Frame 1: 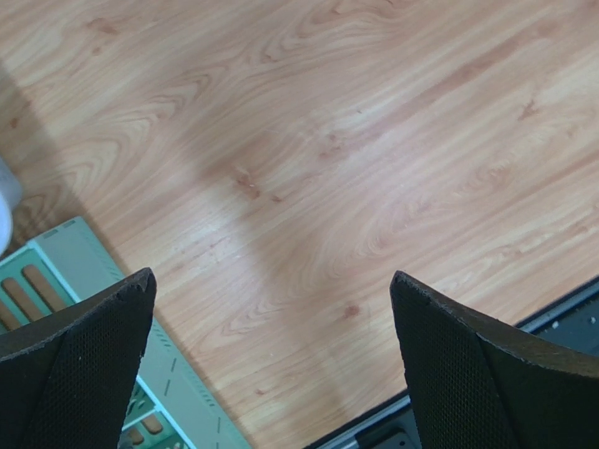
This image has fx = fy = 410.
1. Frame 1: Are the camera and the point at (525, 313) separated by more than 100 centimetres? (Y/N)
N
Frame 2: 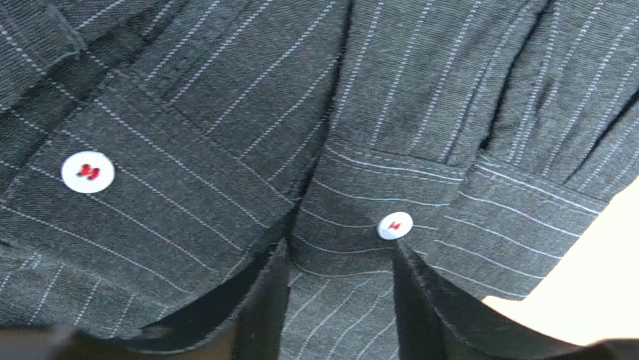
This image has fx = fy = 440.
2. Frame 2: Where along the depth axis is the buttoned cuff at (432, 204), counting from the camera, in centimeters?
13.5 centimetres
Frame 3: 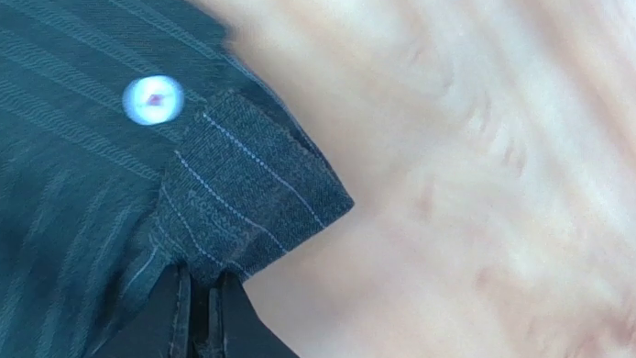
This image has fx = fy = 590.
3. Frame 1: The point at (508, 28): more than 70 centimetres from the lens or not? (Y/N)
N
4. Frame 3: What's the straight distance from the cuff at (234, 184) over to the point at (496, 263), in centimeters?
8.6 centimetres
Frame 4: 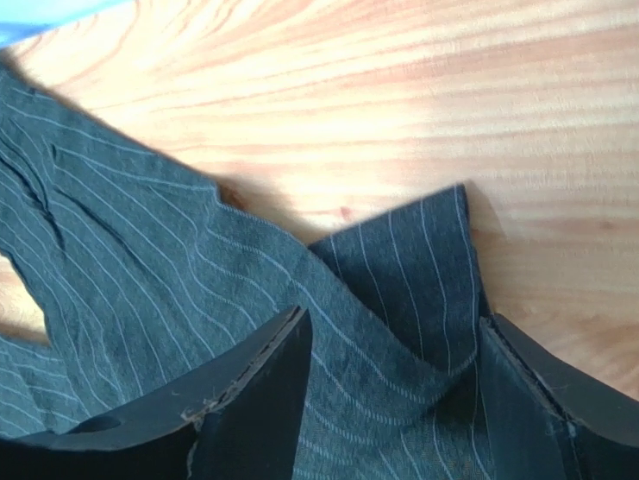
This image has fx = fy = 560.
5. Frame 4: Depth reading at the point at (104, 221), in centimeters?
28.4 centimetres
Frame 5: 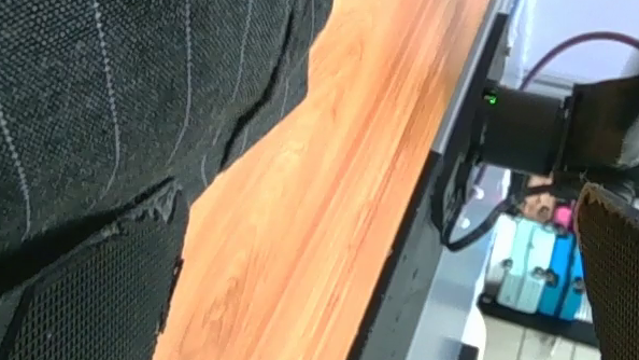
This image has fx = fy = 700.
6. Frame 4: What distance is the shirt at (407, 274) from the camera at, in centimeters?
17.2 centimetres
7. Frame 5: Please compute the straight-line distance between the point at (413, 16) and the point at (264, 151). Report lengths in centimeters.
15.1 centimetres
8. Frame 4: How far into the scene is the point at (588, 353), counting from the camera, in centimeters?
14.3 centimetres
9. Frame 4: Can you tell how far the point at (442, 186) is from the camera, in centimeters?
16.8 centimetres
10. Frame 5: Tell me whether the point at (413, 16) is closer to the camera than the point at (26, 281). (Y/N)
N
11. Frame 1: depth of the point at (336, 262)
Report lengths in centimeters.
41.1 centimetres
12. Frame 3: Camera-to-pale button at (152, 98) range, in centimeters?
14.1 centimetres
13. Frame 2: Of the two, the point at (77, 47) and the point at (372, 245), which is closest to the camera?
the point at (77, 47)
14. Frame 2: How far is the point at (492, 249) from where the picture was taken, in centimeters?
15.4 centimetres
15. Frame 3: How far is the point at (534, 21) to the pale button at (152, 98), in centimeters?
9.9 centimetres
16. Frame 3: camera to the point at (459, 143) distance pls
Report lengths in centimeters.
17.0 centimetres
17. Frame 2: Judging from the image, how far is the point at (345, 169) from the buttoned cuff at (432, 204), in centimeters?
3.2 centimetres
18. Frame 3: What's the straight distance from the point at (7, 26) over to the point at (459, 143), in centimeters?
12.1 centimetres
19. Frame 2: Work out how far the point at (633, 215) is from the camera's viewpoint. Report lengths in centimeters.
17.0 centimetres
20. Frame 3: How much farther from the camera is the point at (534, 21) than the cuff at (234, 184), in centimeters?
2.8 centimetres
